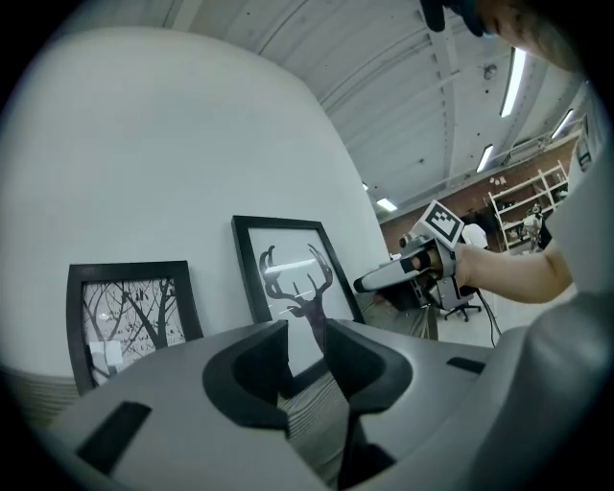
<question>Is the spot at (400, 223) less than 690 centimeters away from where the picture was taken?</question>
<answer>Yes.</answer>
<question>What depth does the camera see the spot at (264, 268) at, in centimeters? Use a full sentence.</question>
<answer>The camera sees the spot at (264, 268) at a depth of 15.9 centimeters.</answer>
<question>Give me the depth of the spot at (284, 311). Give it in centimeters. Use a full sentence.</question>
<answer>The distance between the lens and the spot at (284, 311) is 14.8 centimeters.</answer>
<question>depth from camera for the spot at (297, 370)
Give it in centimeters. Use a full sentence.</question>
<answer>The camera sees the spot at (297, 370) at a depth of 12.1 centimeters.</answer>
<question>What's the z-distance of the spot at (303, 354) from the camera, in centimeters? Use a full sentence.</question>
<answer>Along the camera's viewing axis, the spot at (303, 354) is 13.4 centimeters out.</answer>
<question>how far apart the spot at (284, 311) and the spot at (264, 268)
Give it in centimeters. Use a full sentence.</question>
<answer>A string stretched from the spot at (284, 311) to the spot at (264, 268) would measure 5.3 centimeters.</answer>
